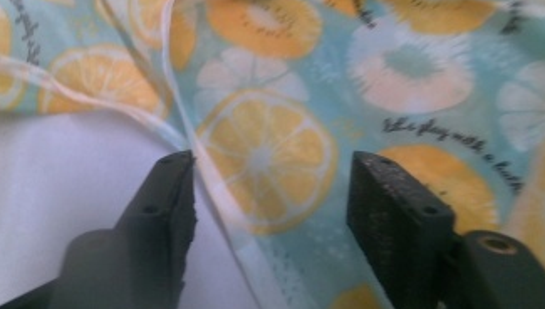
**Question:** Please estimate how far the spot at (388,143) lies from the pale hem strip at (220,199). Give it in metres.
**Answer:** 0.062 m

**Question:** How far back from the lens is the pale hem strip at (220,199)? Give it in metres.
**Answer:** 0.119 m

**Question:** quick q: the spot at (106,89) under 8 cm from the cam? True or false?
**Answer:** False

